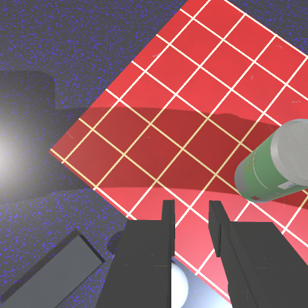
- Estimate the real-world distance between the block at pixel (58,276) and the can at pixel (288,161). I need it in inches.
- 9.5 inches
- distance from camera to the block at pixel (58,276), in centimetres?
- 34.2 centimetres
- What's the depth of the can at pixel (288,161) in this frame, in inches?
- 10.0 inches
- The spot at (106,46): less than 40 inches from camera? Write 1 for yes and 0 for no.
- 1
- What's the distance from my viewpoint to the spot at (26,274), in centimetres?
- 36.5 centimetres
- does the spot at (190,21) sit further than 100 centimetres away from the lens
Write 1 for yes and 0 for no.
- 0
